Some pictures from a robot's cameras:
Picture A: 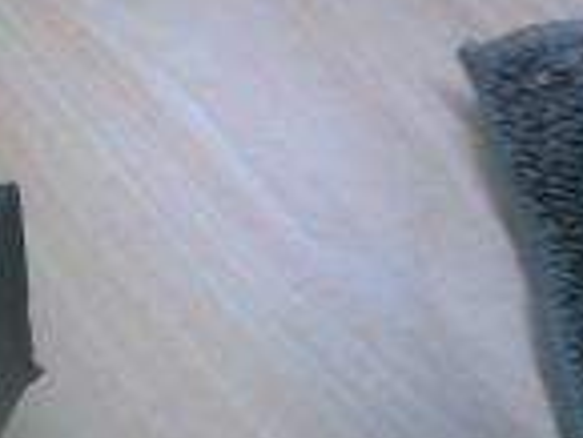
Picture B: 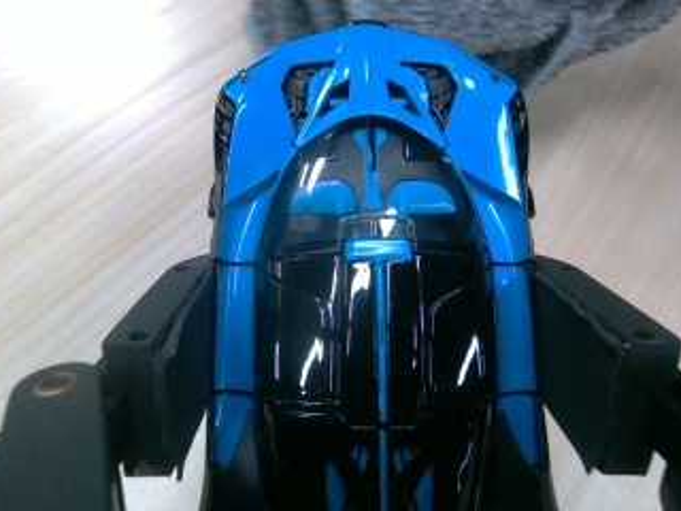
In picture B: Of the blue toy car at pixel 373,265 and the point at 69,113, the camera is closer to the blue toy car at pixel 373,265.
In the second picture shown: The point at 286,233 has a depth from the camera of 0.083 m.
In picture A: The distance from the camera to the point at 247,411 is 0.158 m.
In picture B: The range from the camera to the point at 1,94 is 0.186 m.
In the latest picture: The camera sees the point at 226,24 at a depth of 0.214 m.
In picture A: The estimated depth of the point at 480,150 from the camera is 0.175 m.
